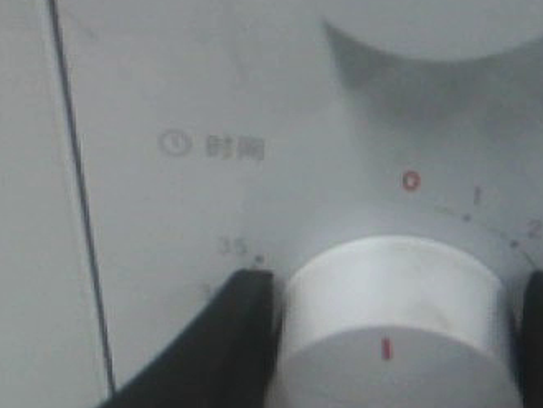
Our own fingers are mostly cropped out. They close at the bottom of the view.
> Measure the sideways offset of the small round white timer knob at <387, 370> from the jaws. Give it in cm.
left: 0.6
